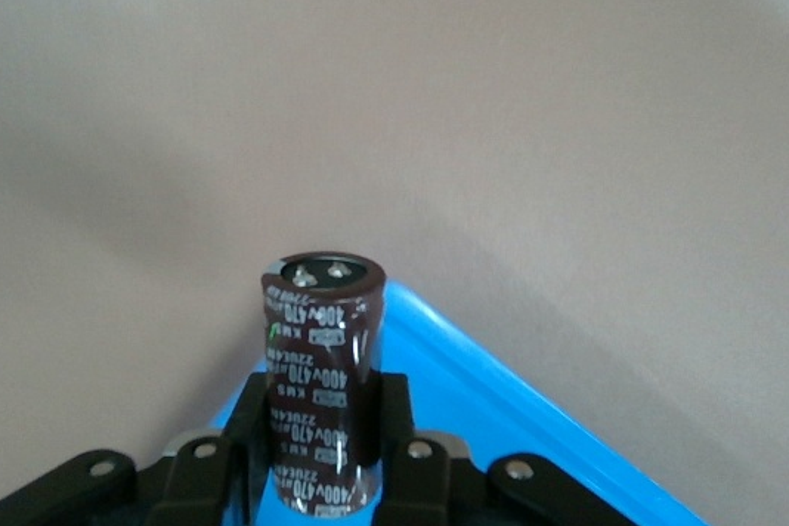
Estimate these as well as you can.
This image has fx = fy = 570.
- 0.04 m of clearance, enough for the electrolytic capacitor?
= Yes.
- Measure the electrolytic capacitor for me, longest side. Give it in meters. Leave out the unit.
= 0.065
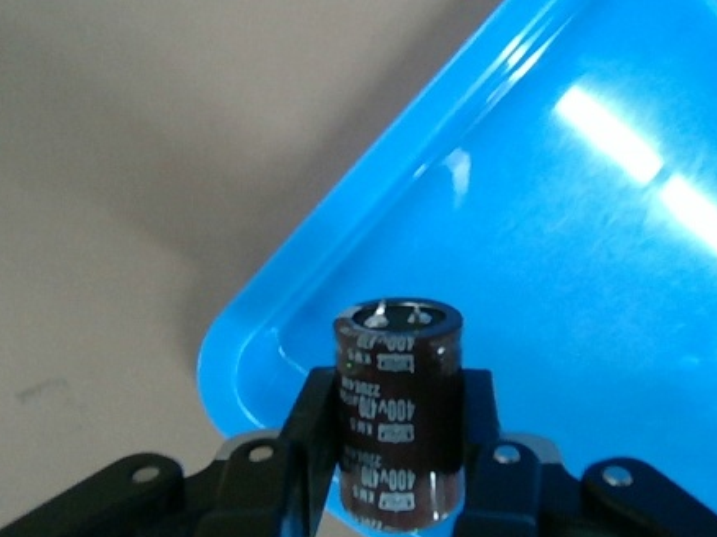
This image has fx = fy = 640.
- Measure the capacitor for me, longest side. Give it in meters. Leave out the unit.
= 0.051
